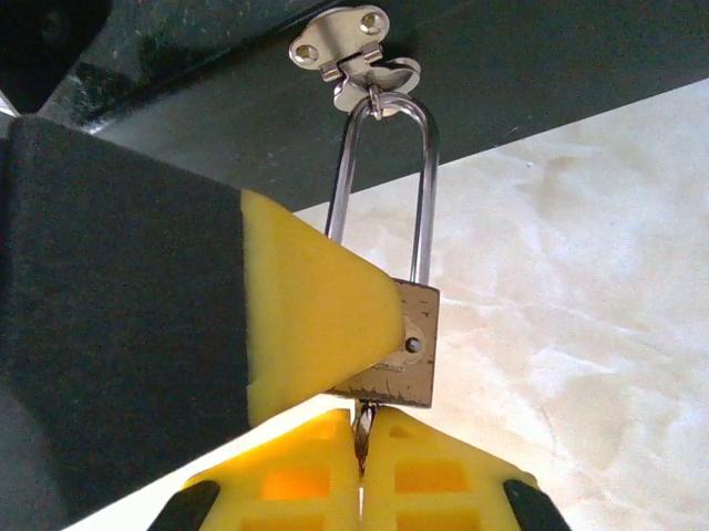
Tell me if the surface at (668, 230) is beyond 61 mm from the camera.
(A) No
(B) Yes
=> (B)
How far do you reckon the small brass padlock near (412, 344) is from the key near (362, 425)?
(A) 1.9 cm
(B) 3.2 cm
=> (A)
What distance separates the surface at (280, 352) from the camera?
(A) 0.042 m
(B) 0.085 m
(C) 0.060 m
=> (C)
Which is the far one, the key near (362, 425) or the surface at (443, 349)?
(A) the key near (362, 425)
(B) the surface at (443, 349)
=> (B)
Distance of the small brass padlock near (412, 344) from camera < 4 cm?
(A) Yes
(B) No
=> (B)
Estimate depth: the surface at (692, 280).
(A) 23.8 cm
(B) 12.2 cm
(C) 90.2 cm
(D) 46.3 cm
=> (B)
